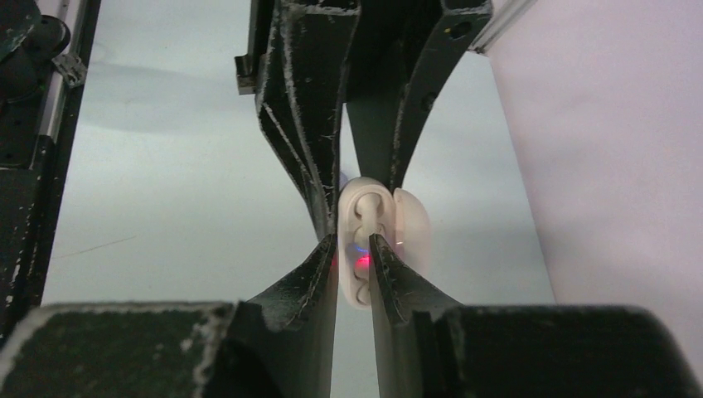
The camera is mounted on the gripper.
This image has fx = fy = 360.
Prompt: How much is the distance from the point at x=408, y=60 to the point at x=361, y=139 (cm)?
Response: 5.9 cm

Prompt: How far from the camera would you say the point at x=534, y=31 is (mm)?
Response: 684 mm

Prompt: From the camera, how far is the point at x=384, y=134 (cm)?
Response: 15.9 cm

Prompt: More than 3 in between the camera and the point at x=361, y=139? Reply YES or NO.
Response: YES

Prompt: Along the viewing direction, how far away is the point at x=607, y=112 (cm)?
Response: 55.5 cm

